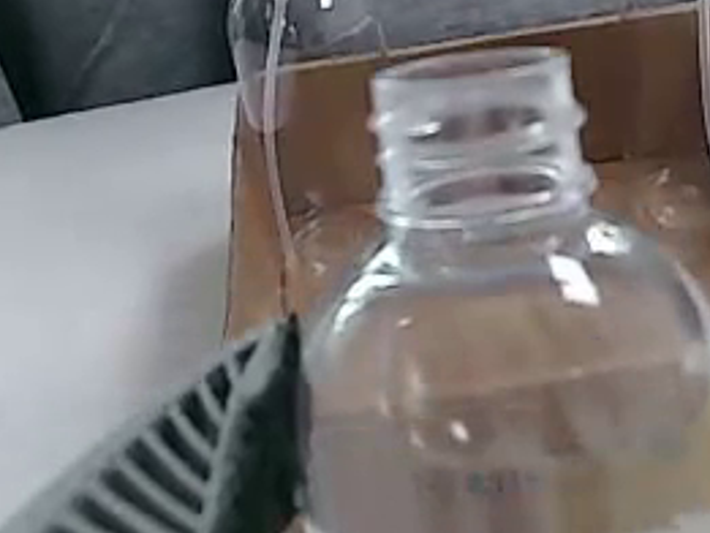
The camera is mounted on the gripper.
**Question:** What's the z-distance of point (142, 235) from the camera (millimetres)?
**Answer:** 437 mm

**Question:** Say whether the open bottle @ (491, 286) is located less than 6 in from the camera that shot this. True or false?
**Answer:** True

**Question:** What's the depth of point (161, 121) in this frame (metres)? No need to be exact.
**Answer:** 0.50 m

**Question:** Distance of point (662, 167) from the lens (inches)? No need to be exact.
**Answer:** 15 in

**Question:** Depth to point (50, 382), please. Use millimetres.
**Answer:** 386 mm

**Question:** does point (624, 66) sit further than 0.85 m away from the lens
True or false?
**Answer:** False

